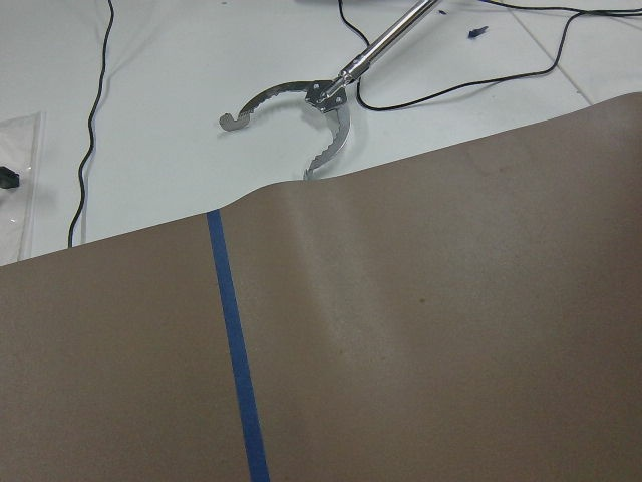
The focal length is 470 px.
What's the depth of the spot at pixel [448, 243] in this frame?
318 millimeters
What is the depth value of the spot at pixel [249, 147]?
526 millimeters
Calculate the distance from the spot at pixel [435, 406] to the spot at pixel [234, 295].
143 millimeters
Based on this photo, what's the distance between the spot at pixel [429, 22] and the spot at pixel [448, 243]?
423 millimeters
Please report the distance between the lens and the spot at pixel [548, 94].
531 millimeters
